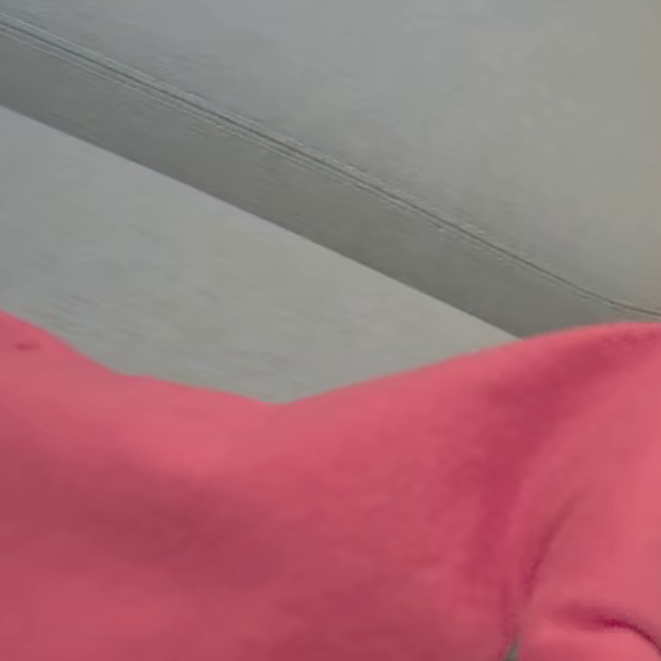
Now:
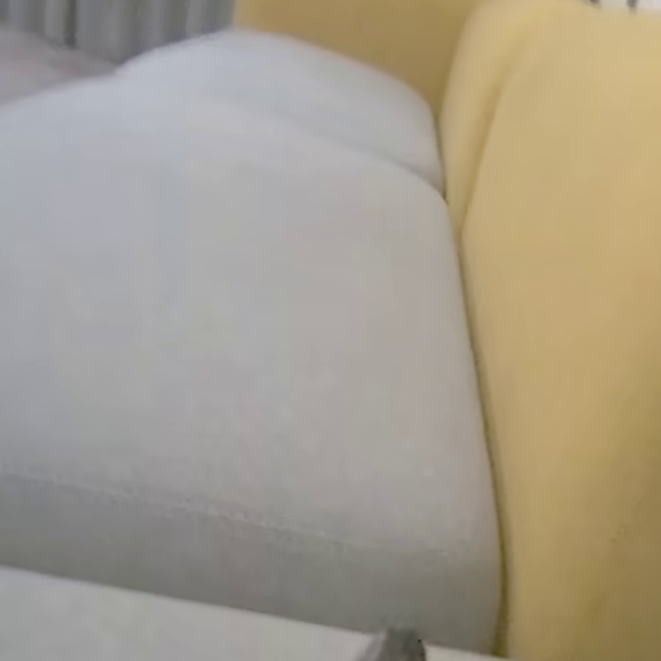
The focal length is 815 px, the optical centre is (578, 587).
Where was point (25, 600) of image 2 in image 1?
[284, 249]
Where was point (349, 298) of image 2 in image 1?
[592, 25]
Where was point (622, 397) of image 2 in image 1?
out of view
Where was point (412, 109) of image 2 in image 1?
out of view
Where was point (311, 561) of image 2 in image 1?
[531, 292]
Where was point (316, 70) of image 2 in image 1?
out of view
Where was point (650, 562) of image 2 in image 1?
out of view
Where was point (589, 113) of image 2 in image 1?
out of view
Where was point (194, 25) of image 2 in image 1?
out of view
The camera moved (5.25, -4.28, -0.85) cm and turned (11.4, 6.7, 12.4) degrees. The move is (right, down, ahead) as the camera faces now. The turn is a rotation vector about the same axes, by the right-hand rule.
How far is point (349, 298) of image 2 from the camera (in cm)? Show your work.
Same point in image 1: (592, 25)
Lens distortion: too large to triangulate
Depth by eye: about 72.4 cm
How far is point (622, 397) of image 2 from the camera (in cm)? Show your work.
Same point in image 1: out of view, so can't triangulate
Depth by eye: about 47.3 cm
